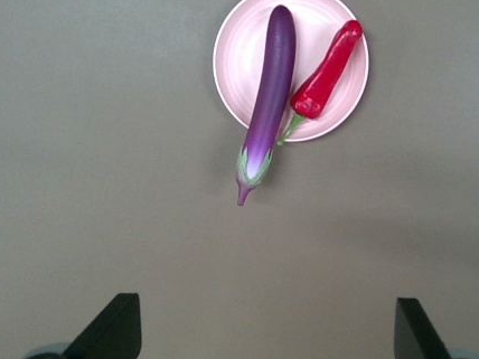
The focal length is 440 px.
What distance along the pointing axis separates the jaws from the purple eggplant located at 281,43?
14.9 inches.
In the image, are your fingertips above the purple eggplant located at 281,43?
No.
